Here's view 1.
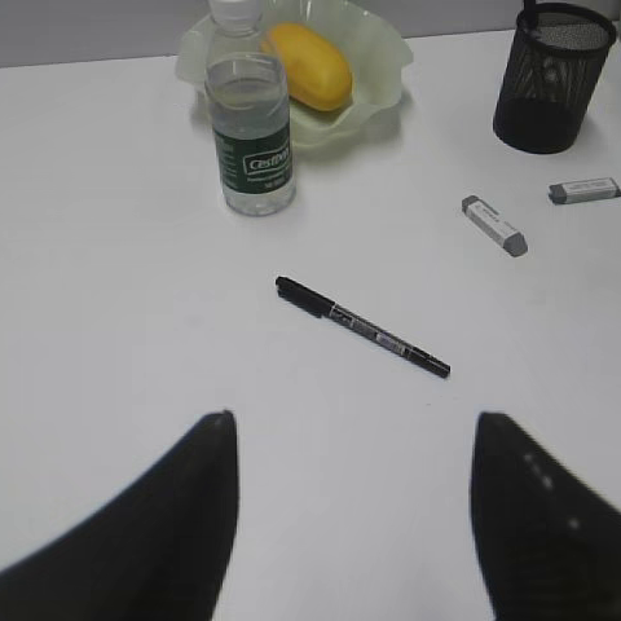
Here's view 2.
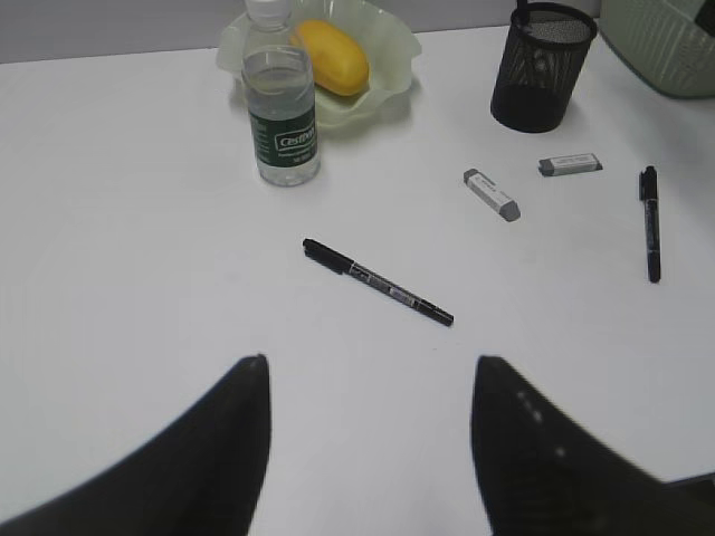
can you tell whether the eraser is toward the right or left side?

right

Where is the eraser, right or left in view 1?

right

